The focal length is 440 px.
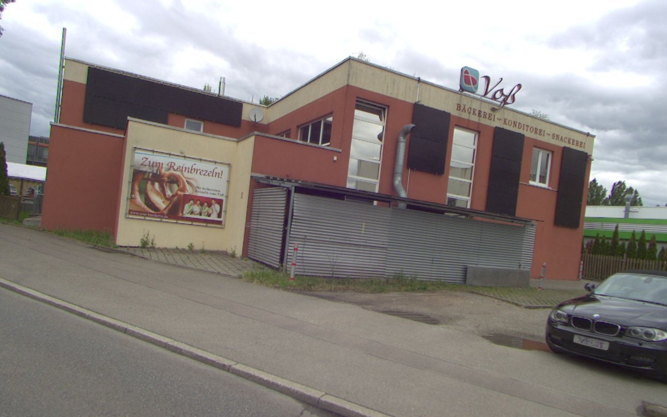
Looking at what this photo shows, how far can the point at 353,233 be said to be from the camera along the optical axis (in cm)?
1199

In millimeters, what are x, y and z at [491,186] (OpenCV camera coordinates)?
(6466, -853, 18287)

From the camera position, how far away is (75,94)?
752 inches

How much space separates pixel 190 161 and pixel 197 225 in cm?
208

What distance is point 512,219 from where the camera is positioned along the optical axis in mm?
15847

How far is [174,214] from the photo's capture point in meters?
14.6

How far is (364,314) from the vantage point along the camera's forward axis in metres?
7.98

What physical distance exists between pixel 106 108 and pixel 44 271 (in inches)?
500

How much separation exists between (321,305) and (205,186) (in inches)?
322

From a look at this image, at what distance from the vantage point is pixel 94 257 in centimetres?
1177

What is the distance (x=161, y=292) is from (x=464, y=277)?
30.8ft

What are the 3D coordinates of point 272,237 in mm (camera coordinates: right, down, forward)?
(-1637, 745, 11857)

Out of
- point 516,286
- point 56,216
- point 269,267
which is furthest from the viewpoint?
point 56,216

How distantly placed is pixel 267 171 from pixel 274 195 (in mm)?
2252

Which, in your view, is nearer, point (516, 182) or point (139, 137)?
point (139, 137)

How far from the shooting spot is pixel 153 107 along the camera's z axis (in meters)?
20.4

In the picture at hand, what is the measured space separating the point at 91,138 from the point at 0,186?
234 inches

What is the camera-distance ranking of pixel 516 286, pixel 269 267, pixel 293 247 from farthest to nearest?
pixel 516 286, pixel 269 267, pixel 293 247

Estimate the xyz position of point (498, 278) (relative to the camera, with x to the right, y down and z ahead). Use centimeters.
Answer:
(542, 221, 1448)

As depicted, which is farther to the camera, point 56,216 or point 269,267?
point 56,216

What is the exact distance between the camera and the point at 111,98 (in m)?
19.7

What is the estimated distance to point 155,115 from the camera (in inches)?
810
